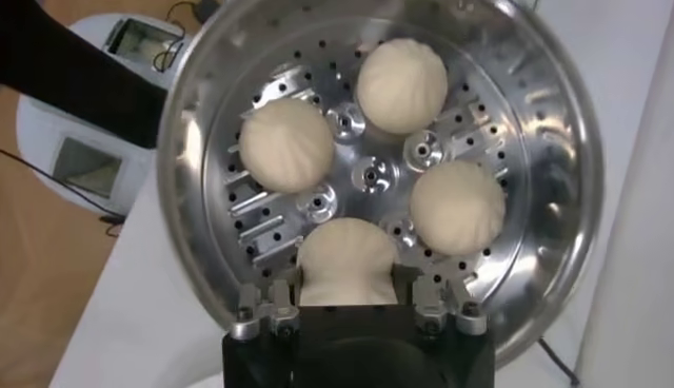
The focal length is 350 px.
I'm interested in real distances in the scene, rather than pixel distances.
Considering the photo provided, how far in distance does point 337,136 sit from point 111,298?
1.138 ft

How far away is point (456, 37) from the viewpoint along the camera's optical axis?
0.287 metres

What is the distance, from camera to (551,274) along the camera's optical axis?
9.18 inches

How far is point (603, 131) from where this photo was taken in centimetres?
47.6

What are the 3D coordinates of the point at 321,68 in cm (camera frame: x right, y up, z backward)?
(-1.5, 11.3, -29.5)

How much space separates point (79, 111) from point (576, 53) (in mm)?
996

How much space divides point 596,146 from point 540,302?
115 mm

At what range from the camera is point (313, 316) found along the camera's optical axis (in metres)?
0.158

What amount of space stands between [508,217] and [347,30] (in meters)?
0.205

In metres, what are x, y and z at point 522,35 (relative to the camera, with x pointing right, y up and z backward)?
(0.135, 0.121, -0.253)

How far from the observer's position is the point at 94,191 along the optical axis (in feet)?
3.221

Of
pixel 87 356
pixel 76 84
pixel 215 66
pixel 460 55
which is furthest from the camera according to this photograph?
pixel 76 84

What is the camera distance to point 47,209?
1.123 metres

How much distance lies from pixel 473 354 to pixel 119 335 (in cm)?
43.1

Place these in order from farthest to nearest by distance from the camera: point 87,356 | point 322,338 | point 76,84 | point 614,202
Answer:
point 76,84
point 614,202
point 87,356
point 322,338

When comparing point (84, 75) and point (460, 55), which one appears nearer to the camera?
point (460, 55)

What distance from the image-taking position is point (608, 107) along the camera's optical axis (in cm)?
48.2

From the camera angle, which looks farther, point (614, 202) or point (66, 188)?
point (66, 188)

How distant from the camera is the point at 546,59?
250mm

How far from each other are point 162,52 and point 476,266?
114.5cm

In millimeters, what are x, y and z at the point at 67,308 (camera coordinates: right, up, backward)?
(-871, -345, -1101)

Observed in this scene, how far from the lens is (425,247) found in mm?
286

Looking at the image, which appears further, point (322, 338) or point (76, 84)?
point (76, 84)
